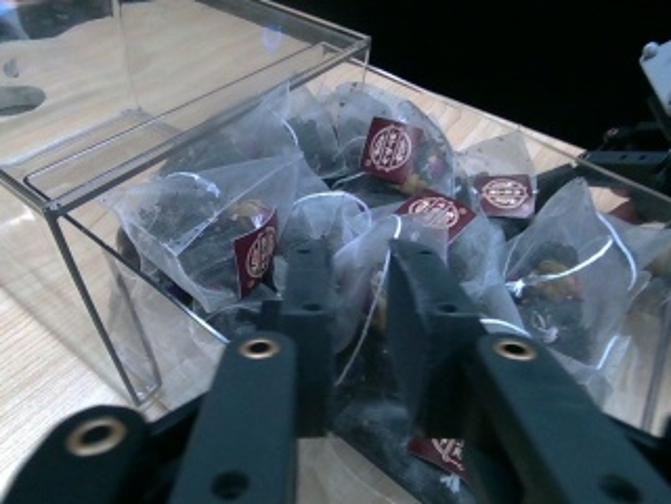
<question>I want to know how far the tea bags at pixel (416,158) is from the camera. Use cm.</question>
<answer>Around 17 centimetres.</answer>
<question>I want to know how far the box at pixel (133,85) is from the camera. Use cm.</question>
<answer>Around 32 centimetres.</answer>
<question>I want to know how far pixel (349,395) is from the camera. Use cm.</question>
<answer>Around 11 centimetres.</answer>
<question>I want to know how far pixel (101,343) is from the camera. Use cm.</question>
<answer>Around 18 centimetres.</answer>
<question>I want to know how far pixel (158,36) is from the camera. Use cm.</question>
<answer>Around 27 centimetres.</answer>
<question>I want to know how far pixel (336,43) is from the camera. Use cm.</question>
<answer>Around 21 centimetres.</answer>
